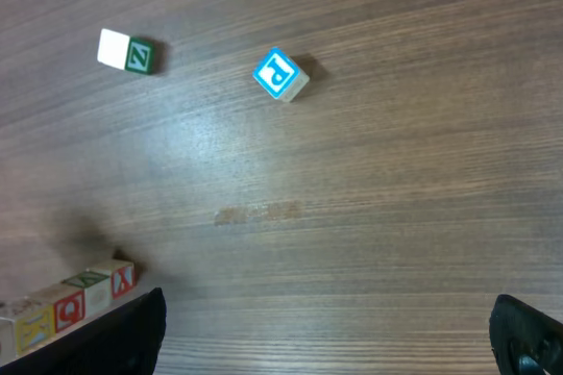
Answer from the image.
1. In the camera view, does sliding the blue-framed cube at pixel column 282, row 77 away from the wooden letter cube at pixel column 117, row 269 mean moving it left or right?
right
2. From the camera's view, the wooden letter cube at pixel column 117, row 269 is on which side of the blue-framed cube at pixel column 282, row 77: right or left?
left
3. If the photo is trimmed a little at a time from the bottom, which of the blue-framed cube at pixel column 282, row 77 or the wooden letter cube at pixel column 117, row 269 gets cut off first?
the wooden letter cube
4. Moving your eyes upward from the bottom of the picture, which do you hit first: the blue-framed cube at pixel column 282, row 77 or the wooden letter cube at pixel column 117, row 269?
the wooden letter cube
